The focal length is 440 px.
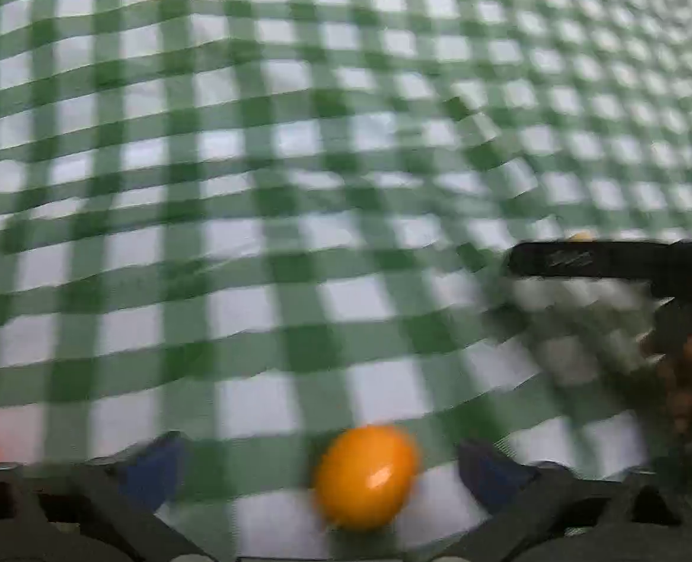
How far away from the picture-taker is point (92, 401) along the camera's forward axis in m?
0.171

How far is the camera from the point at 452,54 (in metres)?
0.399

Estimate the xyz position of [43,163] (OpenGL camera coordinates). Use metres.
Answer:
(-0.247, 0.105, -0.293)

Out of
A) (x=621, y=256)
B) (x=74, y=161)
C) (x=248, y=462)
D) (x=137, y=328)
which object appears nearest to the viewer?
(x=248, y=462)

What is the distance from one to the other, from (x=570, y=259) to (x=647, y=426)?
10.4 cm

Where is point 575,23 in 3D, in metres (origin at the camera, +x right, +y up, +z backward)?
(0.286, 0.330, -0.425)

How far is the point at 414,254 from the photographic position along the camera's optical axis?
0.884 feet

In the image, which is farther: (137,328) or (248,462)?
(137,328)

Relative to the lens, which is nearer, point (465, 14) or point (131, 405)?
point (131, 405)

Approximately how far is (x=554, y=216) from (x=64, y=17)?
0.460m

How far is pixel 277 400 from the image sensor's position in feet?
0.606

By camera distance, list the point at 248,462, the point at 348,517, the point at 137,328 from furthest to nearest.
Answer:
the point at 137,328 → the point at 248,462 → the point at 348,517

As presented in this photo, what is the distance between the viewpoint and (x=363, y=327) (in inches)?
8.76

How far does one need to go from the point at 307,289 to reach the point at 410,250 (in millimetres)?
74

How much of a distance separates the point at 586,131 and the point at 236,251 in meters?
0.367

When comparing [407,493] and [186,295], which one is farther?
[186,295]

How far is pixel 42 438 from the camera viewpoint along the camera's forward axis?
5.97 inches

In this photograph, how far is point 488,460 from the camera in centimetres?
11.4

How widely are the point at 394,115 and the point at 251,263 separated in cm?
18.8

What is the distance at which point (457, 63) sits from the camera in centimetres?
39.8

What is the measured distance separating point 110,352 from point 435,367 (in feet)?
0.527

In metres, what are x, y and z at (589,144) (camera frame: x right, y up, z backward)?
(0.244, 0.144, -0.380)

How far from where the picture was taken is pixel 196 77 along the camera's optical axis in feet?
1.072
